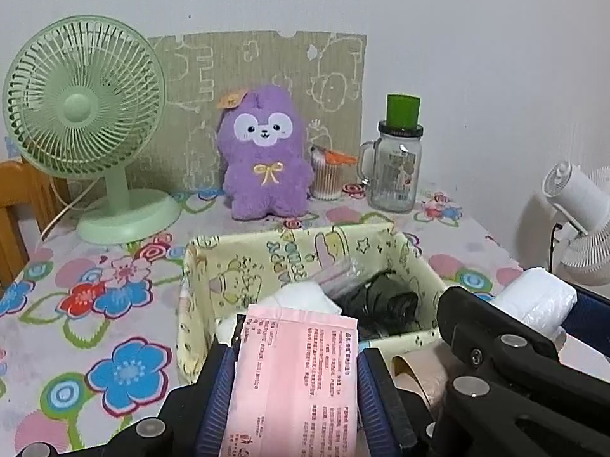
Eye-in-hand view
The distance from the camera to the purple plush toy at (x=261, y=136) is 56.8 cm.
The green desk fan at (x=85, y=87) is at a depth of 37.2 cm.
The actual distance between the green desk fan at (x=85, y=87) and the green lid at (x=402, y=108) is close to 43.5 cm.
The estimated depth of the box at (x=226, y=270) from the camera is 34.8 cm.
